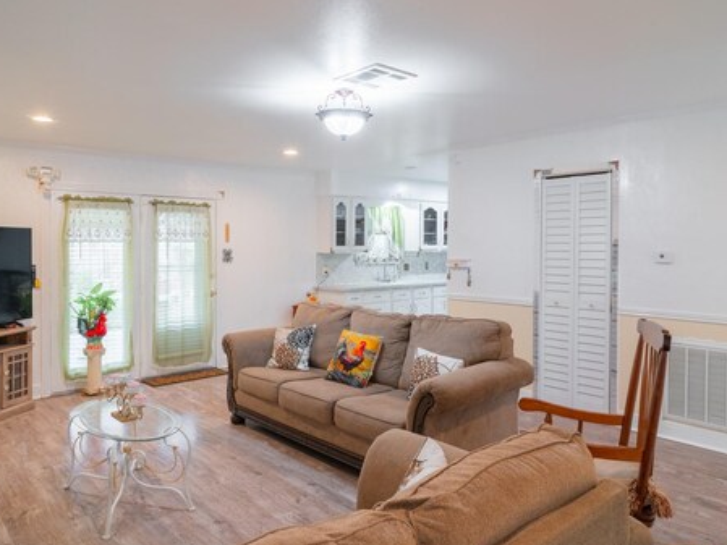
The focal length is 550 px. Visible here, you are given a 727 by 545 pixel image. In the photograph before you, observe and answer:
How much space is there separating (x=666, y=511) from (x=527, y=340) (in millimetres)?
2752

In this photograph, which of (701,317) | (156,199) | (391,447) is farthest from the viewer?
(156,199)

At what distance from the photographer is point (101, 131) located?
4.50 meters

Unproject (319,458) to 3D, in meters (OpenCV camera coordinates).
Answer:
(-0.30, 1.26, 3.76)

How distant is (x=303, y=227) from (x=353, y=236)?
68 centimetres

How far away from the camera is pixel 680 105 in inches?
155

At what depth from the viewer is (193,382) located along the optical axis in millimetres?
5816

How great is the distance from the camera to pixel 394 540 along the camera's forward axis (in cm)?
101

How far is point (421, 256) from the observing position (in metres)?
8.79

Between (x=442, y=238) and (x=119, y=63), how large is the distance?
6.44 metres

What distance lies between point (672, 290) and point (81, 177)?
5.30 m

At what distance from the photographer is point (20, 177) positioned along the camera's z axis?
491cm

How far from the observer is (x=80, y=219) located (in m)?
5.27

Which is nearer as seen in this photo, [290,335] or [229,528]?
[229,528]

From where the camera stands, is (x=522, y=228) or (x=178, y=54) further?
(x=522, y=228)

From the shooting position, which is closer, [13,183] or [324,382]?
[324,382]

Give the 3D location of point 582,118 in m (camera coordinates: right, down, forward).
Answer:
(1.68, -1.19, 4.28)

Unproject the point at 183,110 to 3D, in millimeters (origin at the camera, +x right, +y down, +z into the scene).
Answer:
(-1292, -1164, 3862)

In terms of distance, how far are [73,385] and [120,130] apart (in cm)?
260

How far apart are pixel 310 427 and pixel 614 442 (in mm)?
2252

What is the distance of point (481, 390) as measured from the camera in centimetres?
321

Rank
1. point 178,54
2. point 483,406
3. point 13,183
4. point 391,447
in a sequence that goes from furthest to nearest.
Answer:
1. point 13,183
2. point 483,406
3. point 178,54
4. point 391,447

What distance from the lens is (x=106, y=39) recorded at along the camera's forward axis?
8.25 ft
